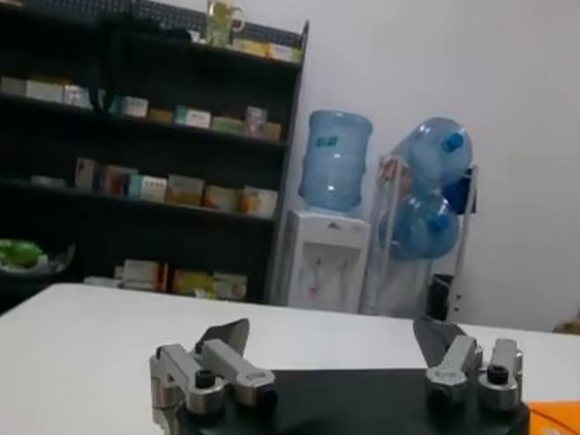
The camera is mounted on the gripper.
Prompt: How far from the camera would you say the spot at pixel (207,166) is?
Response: 2.01 meters.

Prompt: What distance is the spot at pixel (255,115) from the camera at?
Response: 1.86 meters.

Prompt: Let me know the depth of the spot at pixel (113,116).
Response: 1.68 meters.

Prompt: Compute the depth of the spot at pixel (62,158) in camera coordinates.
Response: 1.92 meters.

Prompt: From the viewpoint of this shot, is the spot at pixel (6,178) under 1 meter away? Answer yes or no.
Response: No.

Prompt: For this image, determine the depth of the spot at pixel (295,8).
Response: 1.99 meters.

